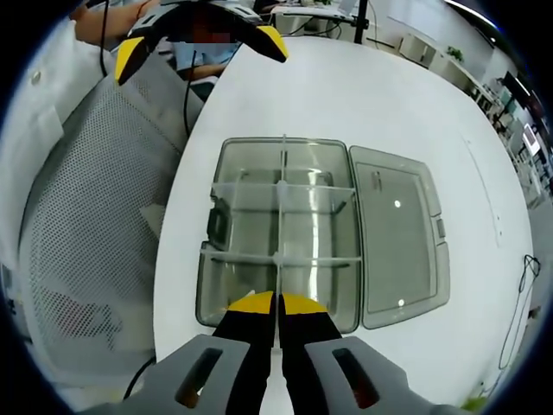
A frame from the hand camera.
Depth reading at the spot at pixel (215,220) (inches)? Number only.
5.5
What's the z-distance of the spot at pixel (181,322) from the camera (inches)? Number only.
5.6
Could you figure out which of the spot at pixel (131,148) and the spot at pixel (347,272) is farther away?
spot at pixel (131,148)
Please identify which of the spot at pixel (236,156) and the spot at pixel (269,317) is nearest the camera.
spot at pixel (269,317)
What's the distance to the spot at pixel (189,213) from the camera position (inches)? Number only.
7.3
